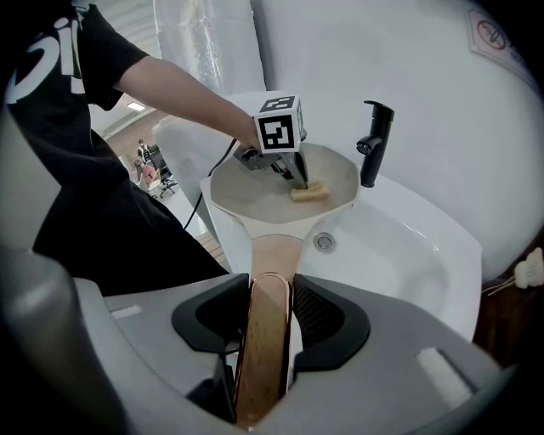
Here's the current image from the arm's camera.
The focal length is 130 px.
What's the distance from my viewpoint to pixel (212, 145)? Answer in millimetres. 383
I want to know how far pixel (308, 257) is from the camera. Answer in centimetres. 28.1
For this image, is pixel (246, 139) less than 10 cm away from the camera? No.
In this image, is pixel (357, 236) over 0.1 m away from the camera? Yes.
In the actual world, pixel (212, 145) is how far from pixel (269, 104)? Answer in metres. 0.308
